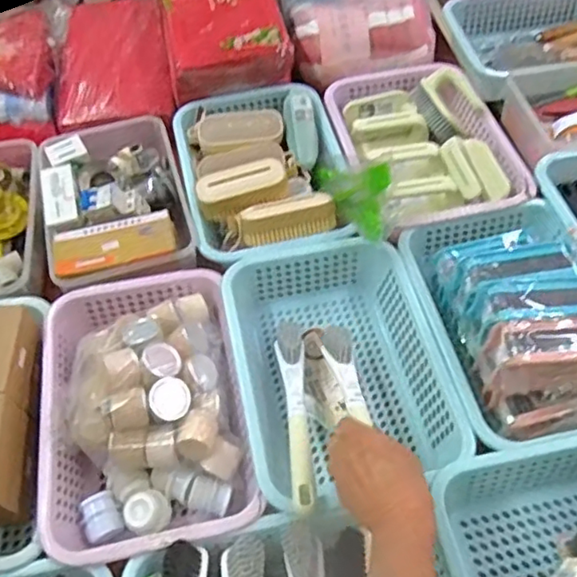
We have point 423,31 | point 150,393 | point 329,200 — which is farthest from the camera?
point 423,31

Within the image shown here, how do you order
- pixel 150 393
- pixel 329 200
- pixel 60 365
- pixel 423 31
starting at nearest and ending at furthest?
pixel 150 393 → pixel 60 365 → pixel 329 200 → pixel 423 31

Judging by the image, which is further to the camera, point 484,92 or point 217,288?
point 484,92

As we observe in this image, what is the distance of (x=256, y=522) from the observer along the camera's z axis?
0.588m

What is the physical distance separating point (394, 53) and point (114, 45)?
47.2 cm

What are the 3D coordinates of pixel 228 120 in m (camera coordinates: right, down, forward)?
(-0.089, -0.250, 0.880)

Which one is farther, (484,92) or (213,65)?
(484,92)

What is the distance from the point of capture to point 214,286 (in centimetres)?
75.5

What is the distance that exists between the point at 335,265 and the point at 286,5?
0.519 m

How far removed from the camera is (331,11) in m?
0.945

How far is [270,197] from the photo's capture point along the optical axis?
2.630ft

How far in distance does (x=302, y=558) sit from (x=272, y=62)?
0.668 metres

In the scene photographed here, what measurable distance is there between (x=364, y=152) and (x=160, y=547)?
0.614m

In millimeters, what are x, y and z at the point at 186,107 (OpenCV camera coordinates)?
(-159, -282, 914)

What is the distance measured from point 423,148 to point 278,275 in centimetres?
28.3

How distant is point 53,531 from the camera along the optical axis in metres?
0.576

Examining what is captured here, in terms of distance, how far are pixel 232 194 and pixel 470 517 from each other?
472 mm

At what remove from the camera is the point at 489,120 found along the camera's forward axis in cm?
87.8

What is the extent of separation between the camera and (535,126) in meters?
0.875

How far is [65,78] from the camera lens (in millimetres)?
966

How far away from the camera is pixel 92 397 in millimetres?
629

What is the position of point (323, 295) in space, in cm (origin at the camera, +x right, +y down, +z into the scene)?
(4.7, 0.9, 80.1)

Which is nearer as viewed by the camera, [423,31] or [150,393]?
[150,393]
